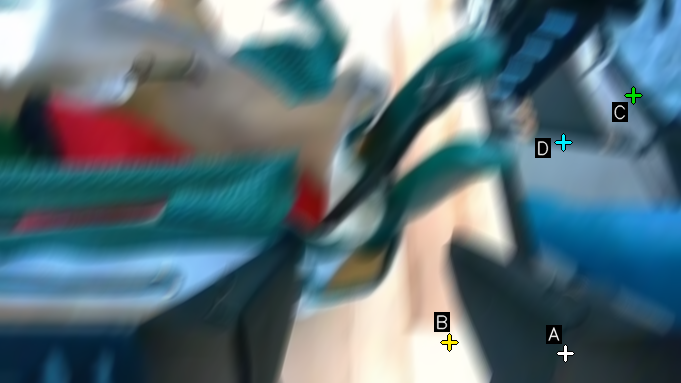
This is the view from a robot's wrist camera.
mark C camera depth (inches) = 74.6
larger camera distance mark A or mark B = mark B
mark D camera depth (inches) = 64.0
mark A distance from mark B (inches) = 7.7
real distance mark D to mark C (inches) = 27.5
